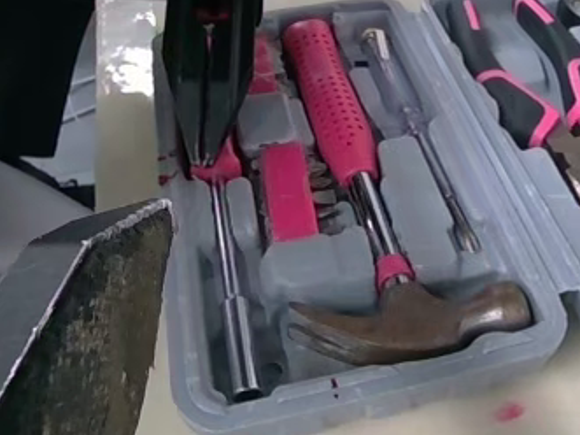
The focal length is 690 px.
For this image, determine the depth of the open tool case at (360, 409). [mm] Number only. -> 205
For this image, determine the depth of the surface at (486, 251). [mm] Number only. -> 234
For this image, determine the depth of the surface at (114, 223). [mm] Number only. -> 86
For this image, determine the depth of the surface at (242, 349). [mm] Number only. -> 219
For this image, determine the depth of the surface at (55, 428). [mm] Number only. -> 67
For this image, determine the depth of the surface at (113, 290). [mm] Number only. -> 80
